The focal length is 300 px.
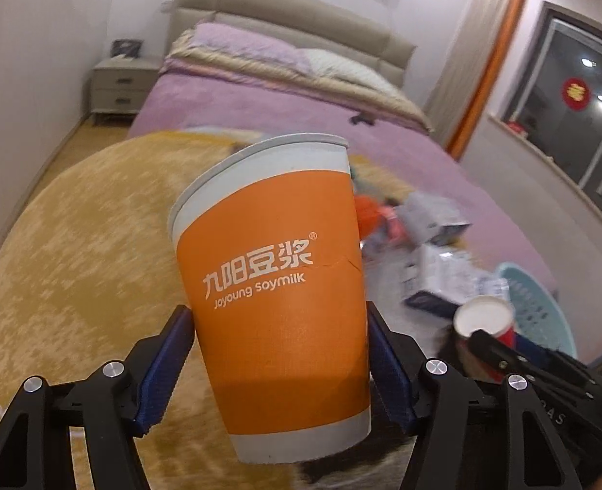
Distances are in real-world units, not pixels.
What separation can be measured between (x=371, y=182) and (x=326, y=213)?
35.0 cm

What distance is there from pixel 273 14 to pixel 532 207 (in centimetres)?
224.0

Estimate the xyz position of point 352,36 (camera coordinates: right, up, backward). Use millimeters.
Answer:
(426, 1556, -1834)

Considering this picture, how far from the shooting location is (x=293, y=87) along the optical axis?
143.8 centimetres

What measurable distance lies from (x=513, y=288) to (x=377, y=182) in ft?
1.264

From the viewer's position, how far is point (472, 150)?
213.6 cm

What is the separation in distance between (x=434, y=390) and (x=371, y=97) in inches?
73.35

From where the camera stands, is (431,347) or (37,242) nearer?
(37,242)

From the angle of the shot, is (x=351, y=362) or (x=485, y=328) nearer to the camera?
(x=351, y=362)

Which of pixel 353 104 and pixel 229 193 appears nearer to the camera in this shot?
pixel 229 193

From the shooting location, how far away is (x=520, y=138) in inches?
66.84

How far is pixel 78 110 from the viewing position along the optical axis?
4.624 feet

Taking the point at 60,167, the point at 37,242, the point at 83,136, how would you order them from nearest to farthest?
the point at 37,242, the point at 60,167, the point at 83,136

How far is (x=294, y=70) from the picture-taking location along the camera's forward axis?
1.431m

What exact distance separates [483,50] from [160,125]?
2509mm

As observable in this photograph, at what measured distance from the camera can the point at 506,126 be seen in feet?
5.882

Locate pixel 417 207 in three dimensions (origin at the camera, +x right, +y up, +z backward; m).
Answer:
(0.130, 0.041, -0.313)

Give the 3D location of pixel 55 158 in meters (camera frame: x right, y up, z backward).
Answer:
(-1.383, 0.486, -1.216)

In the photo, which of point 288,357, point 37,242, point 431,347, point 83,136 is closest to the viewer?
point 288,357

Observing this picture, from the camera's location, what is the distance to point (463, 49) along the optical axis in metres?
1.939

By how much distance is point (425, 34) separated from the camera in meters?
2.039

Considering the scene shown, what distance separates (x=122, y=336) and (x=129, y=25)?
7.738 feet

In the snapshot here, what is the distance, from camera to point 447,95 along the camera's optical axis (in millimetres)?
2205
